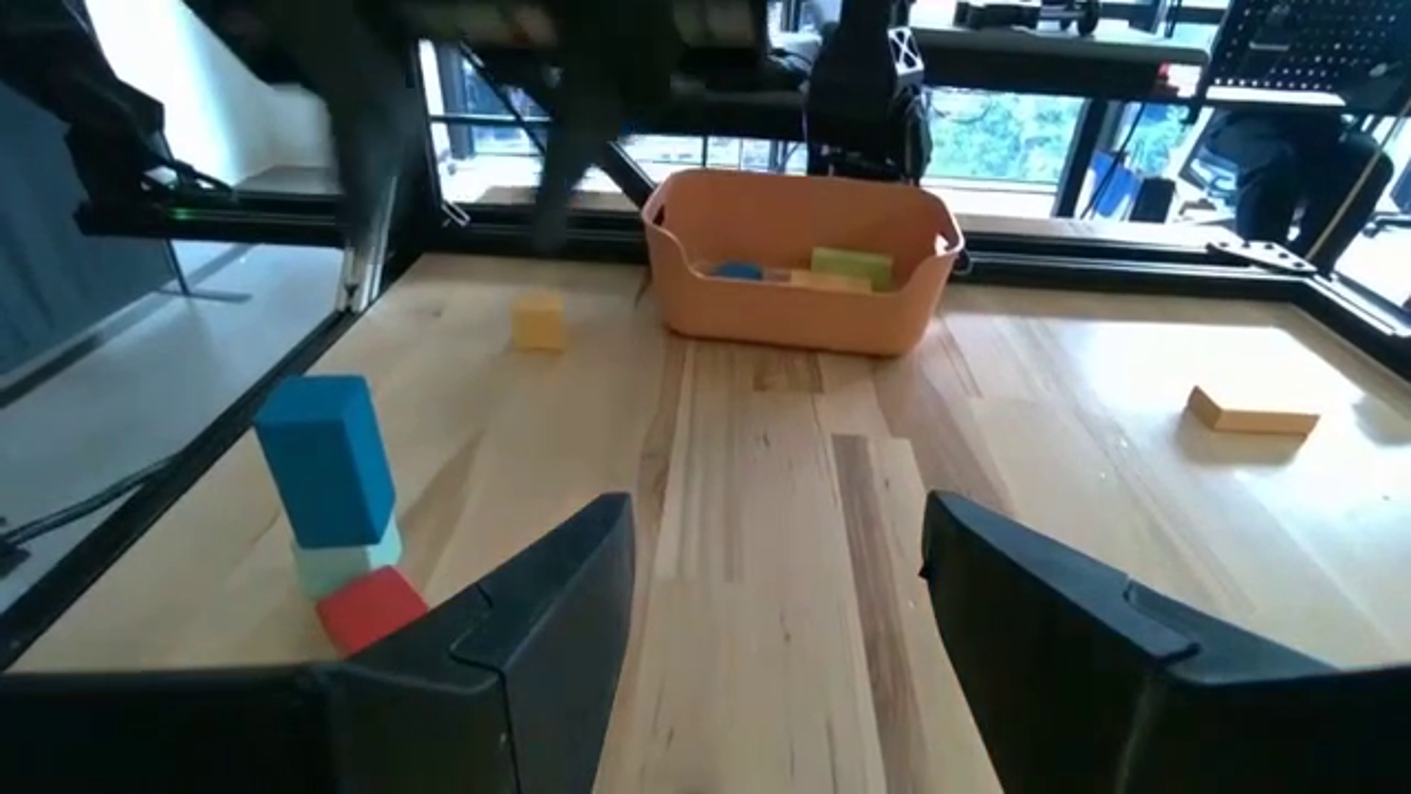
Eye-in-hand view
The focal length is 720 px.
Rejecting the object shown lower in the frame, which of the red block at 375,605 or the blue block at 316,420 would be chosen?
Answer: the blue block
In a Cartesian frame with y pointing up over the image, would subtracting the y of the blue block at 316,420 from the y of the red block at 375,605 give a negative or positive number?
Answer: negative
